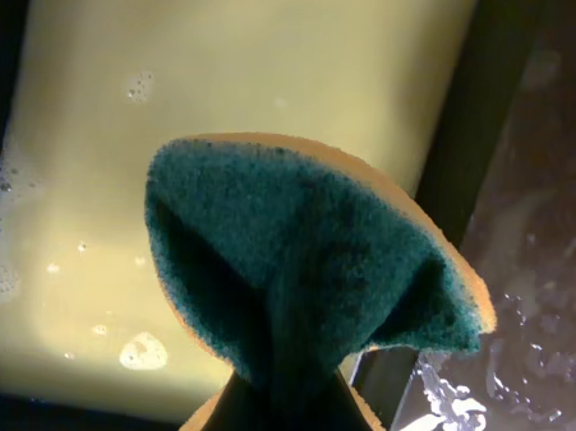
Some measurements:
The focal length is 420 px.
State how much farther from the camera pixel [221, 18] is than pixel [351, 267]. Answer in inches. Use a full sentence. Behind pixel [351, 267], at a greater camera distance, sits pixel [221, 18], by 3.8 inches.
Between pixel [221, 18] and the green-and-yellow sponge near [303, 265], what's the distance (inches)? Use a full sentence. The direct distance between pixel [221, 18] and the green-and-yellow sponge near [303, 265] works out to 5.3 inches.
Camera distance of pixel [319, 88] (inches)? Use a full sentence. The estimated depth of pixel [319, 88] from the camera is 7.0 inches.
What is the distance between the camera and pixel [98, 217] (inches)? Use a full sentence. Pixel [98, 217] lies at roughly 7.0 inches from the camera.
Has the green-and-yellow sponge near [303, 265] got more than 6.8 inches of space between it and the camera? no
